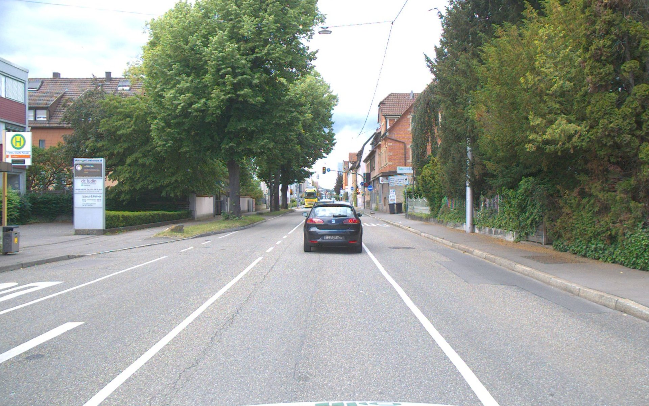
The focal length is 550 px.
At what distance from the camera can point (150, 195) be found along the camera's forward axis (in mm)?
39947

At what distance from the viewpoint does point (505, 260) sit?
13183 mm

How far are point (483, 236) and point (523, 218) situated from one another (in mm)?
3567

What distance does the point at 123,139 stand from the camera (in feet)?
123

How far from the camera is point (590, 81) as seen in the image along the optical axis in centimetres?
1066

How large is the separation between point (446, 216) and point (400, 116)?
3097 cm

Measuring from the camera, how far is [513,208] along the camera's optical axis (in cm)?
1766

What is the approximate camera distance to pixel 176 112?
32182mm

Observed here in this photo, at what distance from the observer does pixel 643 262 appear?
34.9ft

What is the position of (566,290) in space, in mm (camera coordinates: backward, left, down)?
(-9619, -4177, 1515)

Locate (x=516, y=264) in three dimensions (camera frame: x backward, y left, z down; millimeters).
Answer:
(-12443, -4257, 1404)

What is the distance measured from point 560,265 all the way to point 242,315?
7373mm

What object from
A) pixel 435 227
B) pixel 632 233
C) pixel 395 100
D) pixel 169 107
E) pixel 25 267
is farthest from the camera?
pixel 395 100

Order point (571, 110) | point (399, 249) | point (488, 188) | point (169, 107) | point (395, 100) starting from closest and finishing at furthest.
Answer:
point (571, 110) → point (399, 249) → point (488, 188) → point (169, 107) → point (395, 100)

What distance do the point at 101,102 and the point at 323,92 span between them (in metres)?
27.4

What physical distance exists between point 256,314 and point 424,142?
3996 centimetres

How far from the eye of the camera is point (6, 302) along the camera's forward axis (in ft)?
30.4

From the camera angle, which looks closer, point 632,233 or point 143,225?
point 632,233

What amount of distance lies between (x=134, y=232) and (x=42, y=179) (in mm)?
20965

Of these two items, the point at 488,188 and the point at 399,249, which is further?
the point at 488,188

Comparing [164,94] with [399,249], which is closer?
[399,249]

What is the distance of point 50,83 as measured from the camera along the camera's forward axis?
56.6 m

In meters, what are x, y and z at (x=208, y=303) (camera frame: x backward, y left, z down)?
(-8.39, 1.87, 1.52)
